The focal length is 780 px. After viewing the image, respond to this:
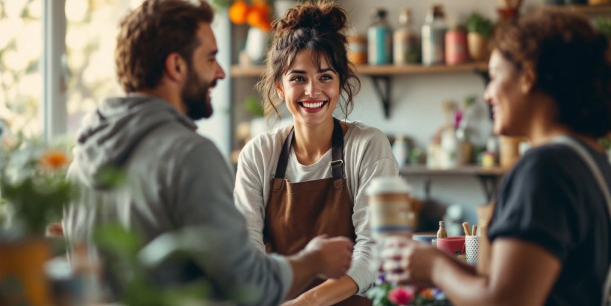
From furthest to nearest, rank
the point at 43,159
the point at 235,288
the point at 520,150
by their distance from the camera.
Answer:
the point at 520,150 → the point at 235,288 → the point at 43,159

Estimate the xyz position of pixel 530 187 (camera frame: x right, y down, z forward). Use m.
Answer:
(0.36, 0.06, 1.27)

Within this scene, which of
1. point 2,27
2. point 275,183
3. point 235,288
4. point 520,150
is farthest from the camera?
point 520,150

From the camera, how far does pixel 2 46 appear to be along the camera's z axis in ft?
10.2

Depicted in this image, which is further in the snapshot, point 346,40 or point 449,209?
point 449,209

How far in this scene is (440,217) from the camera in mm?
4465

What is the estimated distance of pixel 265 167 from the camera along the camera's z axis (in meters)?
2.41

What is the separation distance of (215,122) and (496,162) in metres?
1.63

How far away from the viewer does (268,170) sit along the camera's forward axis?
242cm

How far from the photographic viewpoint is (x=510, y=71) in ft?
4.59

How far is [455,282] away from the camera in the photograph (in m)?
1.39

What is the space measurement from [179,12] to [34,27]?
1.92 metres

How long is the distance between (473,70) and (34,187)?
3.65m

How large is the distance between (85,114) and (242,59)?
1.22m

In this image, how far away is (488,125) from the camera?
4387 millimetres

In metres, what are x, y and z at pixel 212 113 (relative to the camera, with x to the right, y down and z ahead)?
(-0.21, -0.09, 1.79)

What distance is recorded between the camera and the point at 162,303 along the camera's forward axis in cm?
86

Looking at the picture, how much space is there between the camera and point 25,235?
3.06ft

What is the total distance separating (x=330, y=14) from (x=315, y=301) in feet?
3.01

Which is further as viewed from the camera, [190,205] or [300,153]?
[300,153]

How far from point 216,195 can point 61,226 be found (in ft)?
2.47

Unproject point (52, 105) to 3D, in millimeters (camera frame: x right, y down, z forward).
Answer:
(-1089, -204, 3367)

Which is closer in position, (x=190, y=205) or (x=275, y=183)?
(x=190, y=205)
